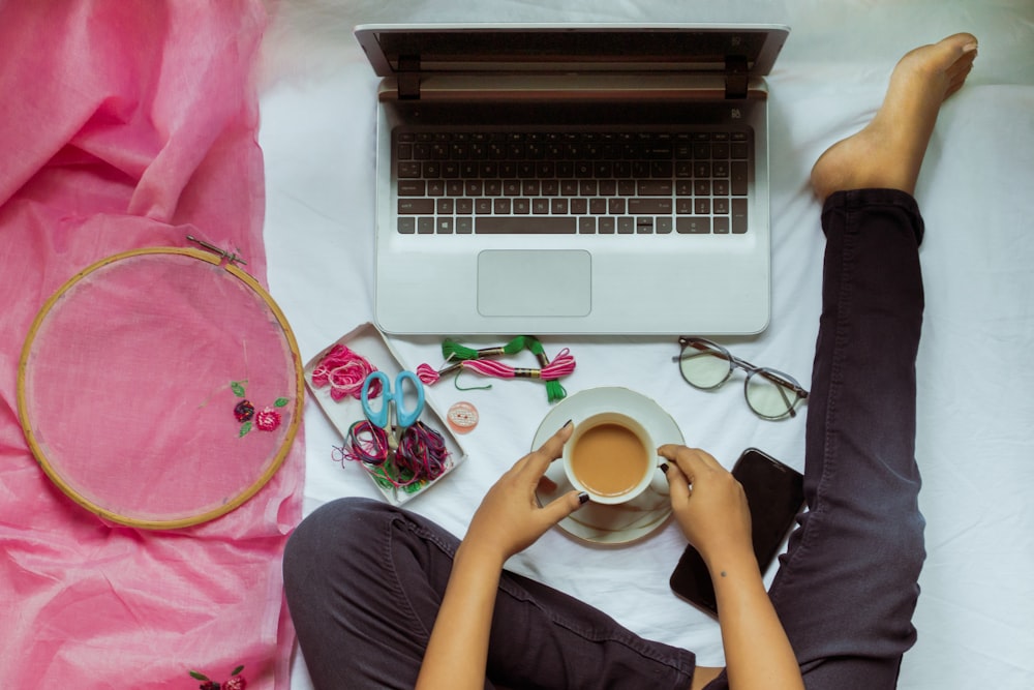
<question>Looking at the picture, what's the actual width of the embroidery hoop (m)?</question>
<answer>About 0.27 meters</answer>
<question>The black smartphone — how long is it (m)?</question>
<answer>About 0.16 meters</answer>
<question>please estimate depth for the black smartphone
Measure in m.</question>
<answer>About 1.32 meters</answer>
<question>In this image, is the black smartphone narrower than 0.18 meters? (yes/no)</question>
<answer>Yes</answer>
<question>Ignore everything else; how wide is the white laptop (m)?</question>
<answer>About 0.37 meters</answer>
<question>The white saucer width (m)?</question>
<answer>About 0.15 meters</answer>
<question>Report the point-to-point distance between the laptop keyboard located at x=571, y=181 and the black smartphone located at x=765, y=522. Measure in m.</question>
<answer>About 0.38 meters</answer>
